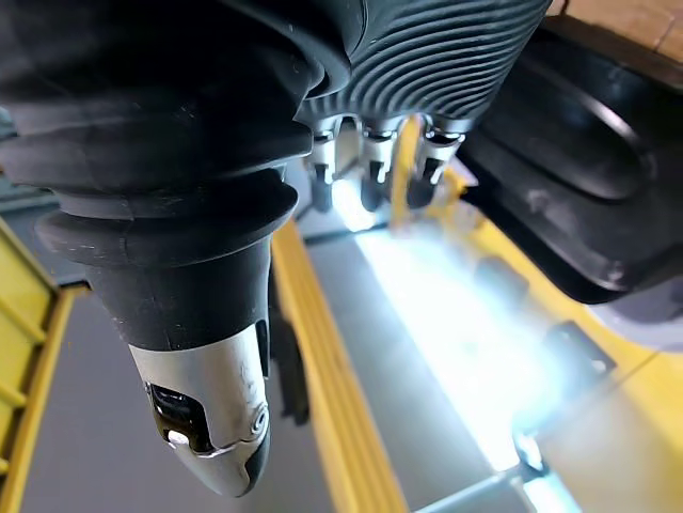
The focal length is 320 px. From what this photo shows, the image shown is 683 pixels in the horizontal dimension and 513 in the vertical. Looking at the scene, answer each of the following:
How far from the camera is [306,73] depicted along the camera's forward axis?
6.3 centimetres

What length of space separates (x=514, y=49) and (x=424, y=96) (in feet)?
0.090

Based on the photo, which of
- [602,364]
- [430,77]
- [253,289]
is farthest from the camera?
[602,364]

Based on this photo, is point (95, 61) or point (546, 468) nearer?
point (95, 61)

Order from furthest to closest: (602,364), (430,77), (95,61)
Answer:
(602,364) → (430,77) → (95,61)

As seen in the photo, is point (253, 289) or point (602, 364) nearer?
point (253, 289)

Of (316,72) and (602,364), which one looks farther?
(602,364)

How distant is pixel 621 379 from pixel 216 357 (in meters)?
0.680

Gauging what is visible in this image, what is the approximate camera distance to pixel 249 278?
6.1 cm

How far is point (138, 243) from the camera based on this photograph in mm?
50

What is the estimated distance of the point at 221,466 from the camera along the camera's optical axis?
77 millimetres

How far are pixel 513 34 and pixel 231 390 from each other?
0.115 m

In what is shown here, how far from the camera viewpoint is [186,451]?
7.4 cm

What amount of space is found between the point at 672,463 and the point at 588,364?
16.7cm

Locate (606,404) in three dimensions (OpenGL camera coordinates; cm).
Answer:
(46.4, -22.8, -54.4)

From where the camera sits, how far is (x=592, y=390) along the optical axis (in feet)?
1.843

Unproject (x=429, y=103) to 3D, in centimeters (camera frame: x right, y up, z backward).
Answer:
(3.3, 5.7, -11.1)

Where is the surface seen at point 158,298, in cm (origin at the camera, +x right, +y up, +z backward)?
(-3.0, -0.5, -5.5)

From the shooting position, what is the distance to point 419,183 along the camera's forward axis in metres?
0.172

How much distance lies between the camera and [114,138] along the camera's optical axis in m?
0.045

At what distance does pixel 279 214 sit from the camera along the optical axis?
0.196 ft

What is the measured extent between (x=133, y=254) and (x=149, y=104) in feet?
0.072

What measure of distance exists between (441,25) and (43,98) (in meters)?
0.087
